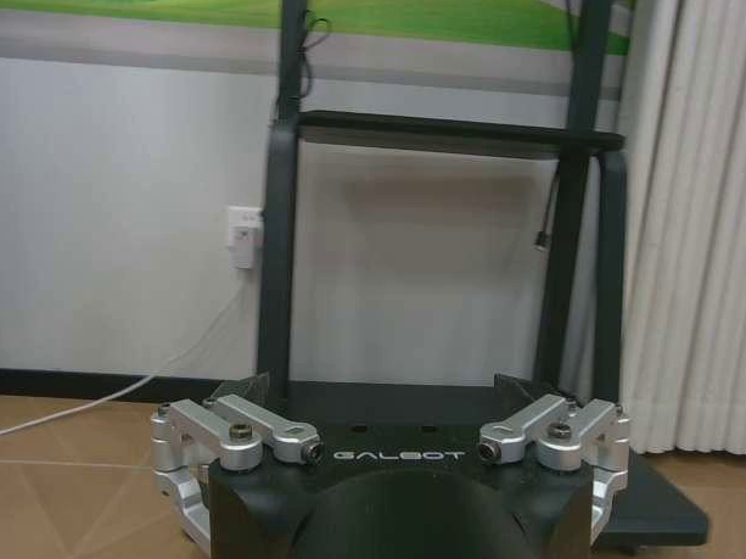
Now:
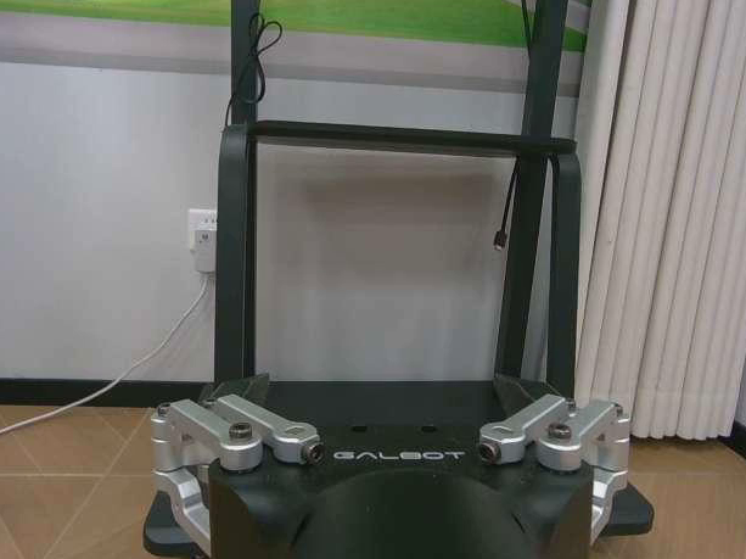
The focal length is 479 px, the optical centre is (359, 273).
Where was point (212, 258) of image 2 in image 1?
[250, 255]
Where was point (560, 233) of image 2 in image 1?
[607, 230]
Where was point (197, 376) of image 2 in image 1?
[232, 375]
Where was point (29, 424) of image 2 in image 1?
[65, 415]
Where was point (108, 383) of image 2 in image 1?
[142, 378]
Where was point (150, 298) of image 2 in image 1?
[187, 294]
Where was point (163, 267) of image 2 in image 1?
[201, 263]
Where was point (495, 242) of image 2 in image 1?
[536, 243]
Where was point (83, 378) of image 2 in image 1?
[117, 373]
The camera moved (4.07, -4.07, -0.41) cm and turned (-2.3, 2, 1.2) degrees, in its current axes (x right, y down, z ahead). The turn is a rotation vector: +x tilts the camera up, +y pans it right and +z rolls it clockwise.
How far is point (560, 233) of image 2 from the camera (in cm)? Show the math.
Same point in image 1: (607, 230)
Lens distortion: small
With the camera's turn undone = (607, 230) rotated by (2.3, -2, -1.2) degrees = (586, 206)
Shift in y = 206 − 233 = -27 px
Pixels from centre = 206 − 273 = -67 px
Depth = (focal length × move down − pixels from centre × move ahead) ÷ shift = (479 × (-4.07) − (-67) × (-0.41)) ÷ (-27) = (-1949.53 − 27.47) ÷ (-27) = -1977 ÷ (-27) = 73.2 cm
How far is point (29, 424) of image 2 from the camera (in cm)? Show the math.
Same point in image 1: (65, 415)
Lens distortion: small
With the camera's turn undone = (65, 415) rotated by (2.3, -2, -1.2) degrees = (48, 404)
Shift in y = 404 − 424 = -20 px
Pixels from centre = 404 − 273 = 131 px
Depth = (focal length × move down − pixels from centre × move ahead) ÷ shift = (479 × (-4.07) − 131 × (-0.41)) ÷ (-20) = (-1949.53 − (-53.71)) ÷ (-20) = -1895.82 ÷ (-20) = 94.8 cm
